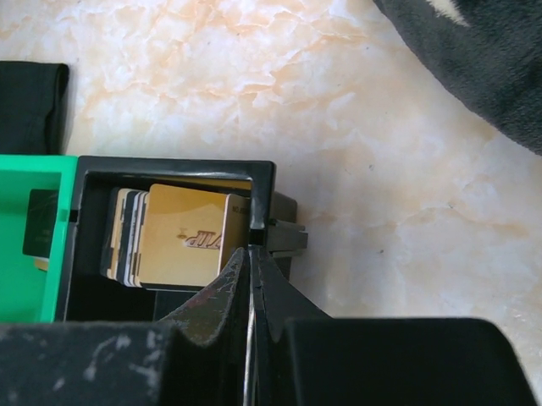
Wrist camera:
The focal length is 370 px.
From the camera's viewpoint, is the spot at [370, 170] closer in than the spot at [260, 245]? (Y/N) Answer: N
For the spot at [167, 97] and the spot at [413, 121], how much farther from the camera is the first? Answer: 0.066 meters
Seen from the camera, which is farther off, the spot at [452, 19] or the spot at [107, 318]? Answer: The spot at [107, 318]
